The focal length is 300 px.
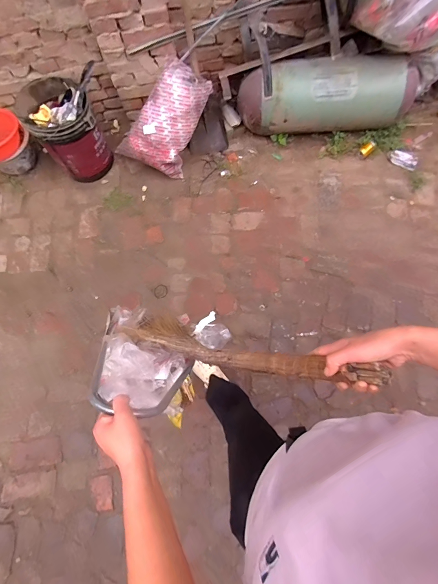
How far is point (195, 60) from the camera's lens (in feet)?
4.794

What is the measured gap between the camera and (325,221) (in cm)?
162.1

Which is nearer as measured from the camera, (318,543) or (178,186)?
(318,543)

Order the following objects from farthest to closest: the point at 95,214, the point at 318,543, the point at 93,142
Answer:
the point at 95,214, the point at 93,142, the point at 318,543

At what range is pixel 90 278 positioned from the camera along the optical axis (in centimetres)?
163.4

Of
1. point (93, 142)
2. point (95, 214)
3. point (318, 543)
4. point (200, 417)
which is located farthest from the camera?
point (95, 214)

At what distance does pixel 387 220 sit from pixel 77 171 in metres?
1.671

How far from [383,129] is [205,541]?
2167mm

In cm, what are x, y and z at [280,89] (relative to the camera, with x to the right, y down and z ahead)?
(30.2, -99.2, 148.9)

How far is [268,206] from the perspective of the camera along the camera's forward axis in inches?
66.60

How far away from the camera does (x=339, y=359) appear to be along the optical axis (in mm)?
432

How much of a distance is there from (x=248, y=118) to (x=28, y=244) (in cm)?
138.6

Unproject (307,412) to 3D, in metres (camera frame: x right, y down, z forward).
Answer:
(0.400, 0.547, 1.379)

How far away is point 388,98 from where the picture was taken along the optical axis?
61.99 inches

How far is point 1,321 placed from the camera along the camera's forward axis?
1.583 m

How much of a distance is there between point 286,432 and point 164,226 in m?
1.183

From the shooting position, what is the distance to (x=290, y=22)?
1.470 metres

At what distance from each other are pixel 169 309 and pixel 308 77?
51.15 inches

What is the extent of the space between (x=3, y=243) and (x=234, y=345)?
1.386m

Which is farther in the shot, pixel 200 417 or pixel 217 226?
pixel 217 226

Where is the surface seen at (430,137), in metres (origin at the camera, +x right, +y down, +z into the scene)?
(1.172, -0.857, 1.691)

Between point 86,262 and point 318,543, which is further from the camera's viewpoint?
point 86,262

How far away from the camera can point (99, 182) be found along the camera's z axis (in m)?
1.739
